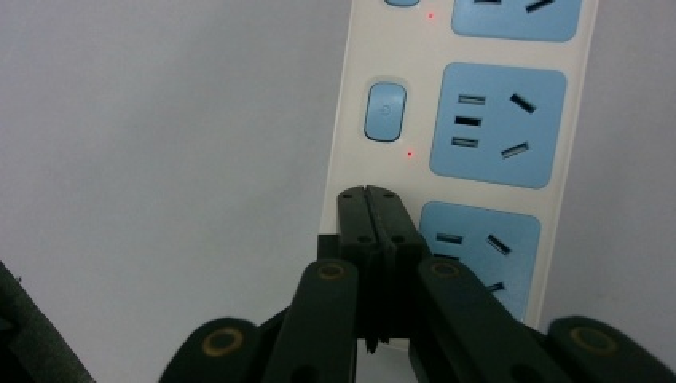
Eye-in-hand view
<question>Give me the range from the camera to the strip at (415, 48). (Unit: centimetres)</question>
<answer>That's 10.6 centimetres.</answer>
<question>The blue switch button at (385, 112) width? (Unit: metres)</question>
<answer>Probably around 0.011 metres.</answer>
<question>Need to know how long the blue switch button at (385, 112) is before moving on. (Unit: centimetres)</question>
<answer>It comes to about 1.9 centimetres.</answer>
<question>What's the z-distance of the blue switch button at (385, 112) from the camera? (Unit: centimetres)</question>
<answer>Around 10.9 centimetres.</answer>
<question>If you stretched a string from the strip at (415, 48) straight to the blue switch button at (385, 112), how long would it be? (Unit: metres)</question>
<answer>~0.021 metres</answer>
